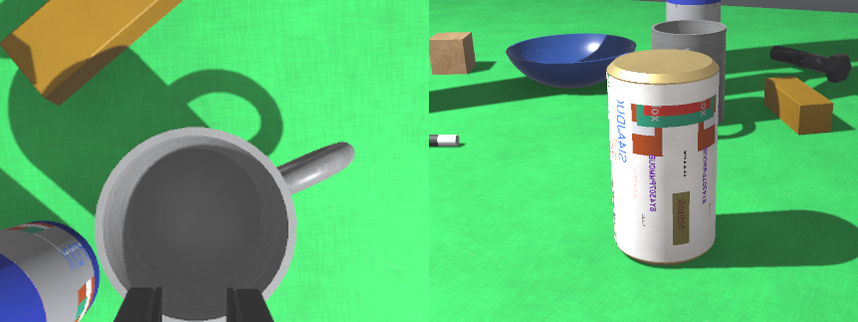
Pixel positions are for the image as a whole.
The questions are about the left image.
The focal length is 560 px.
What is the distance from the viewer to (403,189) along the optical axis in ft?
0.97

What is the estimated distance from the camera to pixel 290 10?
296 millimetres

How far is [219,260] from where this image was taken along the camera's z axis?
0.941ft

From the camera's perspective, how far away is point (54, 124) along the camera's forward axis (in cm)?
29.1

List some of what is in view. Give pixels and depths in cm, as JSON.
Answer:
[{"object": "mug", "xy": [204, 219], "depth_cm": 28.7}, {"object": "block", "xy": [103, 10], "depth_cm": 26.3}]

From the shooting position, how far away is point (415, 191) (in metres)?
0.29

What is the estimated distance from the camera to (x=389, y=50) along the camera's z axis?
297 mm
